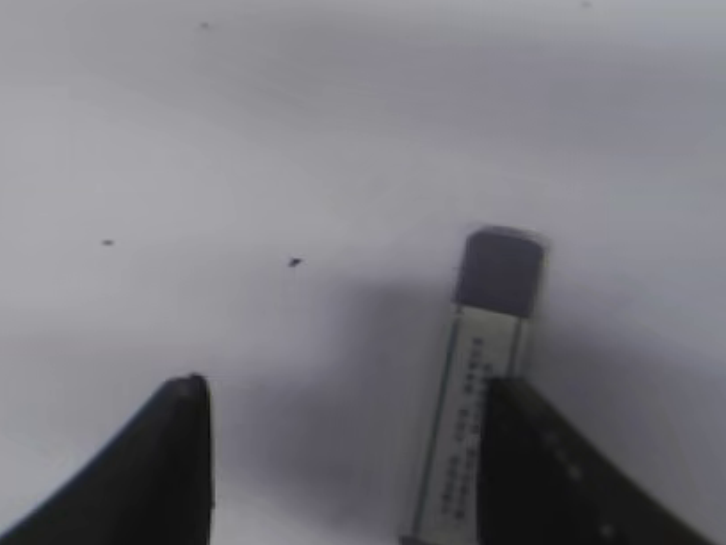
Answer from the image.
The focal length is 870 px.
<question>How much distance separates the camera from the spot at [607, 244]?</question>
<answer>It's about 18.1 centimetres away.</answer>
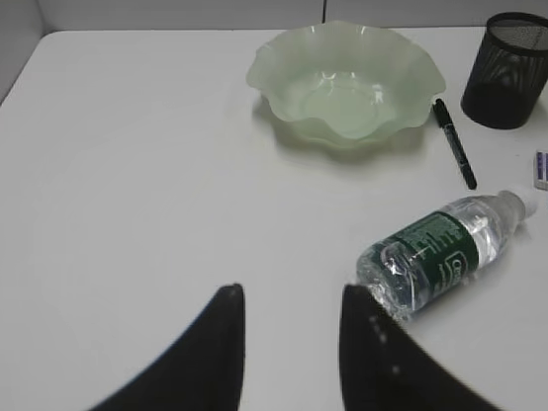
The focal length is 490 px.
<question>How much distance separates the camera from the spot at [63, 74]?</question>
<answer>It's about 62.0 centimetres away.</answer>
